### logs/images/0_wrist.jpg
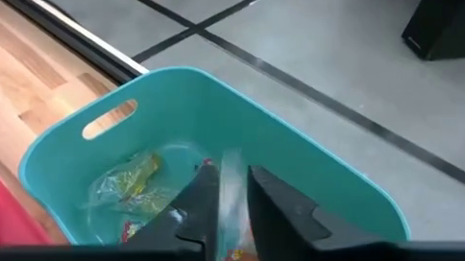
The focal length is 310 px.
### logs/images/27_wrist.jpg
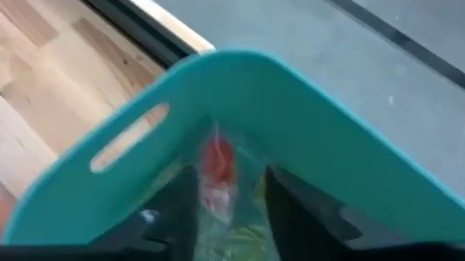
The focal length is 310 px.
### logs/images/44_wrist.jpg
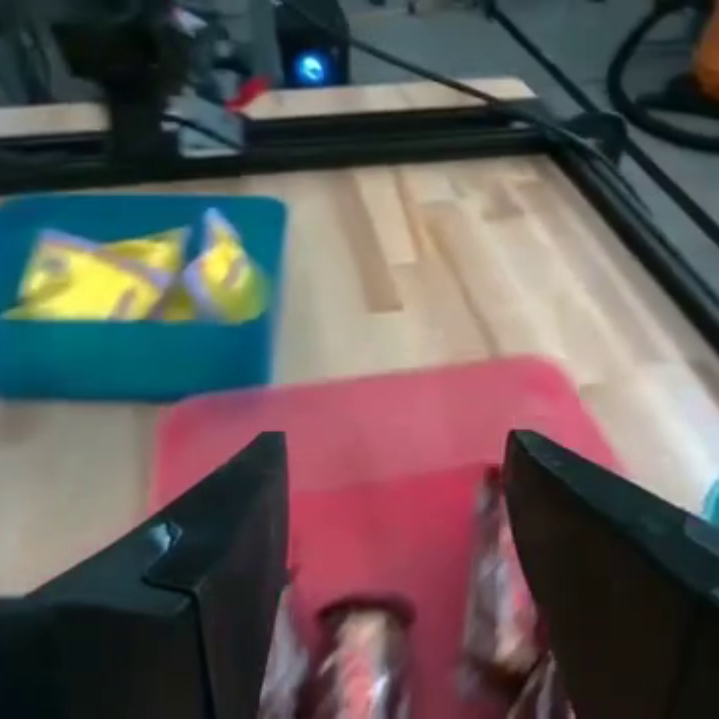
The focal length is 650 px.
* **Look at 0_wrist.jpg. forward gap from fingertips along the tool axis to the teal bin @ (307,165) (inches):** 3.6
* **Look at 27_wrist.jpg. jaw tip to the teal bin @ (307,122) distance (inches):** 2.6
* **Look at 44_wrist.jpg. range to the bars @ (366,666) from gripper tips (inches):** 6.5
